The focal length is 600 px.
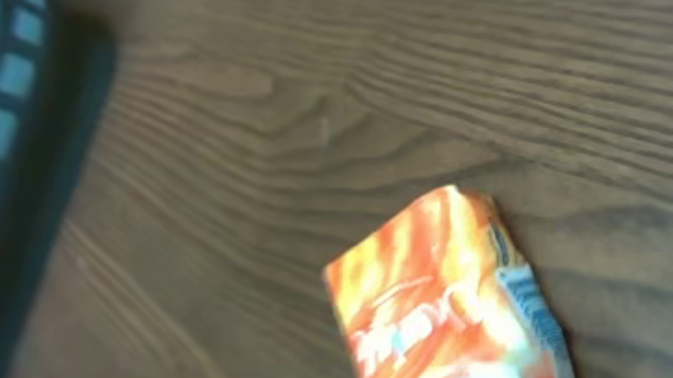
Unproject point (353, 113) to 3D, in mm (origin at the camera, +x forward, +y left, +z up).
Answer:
(241, -8, 29)

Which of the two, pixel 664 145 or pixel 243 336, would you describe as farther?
pixel 243 336

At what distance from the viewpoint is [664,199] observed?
0.147m

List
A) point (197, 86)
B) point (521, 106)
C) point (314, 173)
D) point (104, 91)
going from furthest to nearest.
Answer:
1. point (104, 91)
2. point (197, 86)
3. point (314, 173)
4. point (521, 106)

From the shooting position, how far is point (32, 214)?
15.71 inches

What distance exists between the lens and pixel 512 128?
0.610ft

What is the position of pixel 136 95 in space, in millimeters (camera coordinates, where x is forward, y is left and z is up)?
(380, 115, 54)

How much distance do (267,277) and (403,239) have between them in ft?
0.321

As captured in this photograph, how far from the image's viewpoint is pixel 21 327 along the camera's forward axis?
42.0cm

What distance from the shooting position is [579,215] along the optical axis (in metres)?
0.163

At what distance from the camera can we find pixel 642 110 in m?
0.157

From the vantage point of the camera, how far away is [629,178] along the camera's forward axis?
155 millimetres

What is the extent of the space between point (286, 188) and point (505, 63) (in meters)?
0.107

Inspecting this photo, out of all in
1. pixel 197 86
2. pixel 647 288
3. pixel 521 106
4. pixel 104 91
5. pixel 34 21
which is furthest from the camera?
pixel 104 91

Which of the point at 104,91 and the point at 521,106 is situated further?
the point at 104,91

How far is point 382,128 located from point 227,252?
0.097 metres

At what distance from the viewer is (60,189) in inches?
16.13

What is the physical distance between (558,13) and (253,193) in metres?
0.151

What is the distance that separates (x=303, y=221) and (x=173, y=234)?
96 millimetres

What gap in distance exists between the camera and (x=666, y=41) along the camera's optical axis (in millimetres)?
156

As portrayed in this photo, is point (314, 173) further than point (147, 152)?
No

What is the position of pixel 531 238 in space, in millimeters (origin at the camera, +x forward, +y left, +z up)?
(172, -58, -15)

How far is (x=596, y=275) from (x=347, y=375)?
0.315ft
